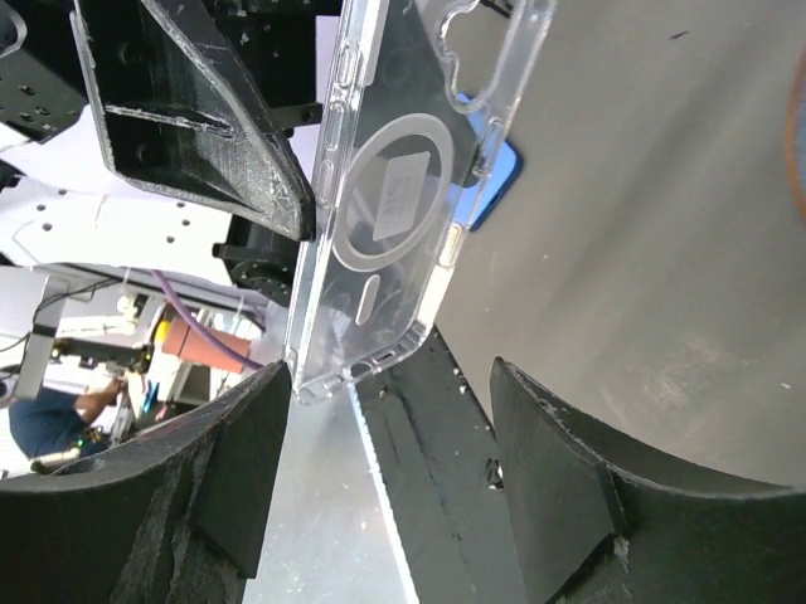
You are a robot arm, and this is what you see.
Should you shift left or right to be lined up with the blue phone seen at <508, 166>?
right
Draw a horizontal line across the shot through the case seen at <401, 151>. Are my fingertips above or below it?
below
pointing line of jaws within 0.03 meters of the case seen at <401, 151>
no
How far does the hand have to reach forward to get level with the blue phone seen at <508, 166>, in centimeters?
23.0
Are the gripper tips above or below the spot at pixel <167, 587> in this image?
above
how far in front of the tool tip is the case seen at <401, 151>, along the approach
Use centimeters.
4.4
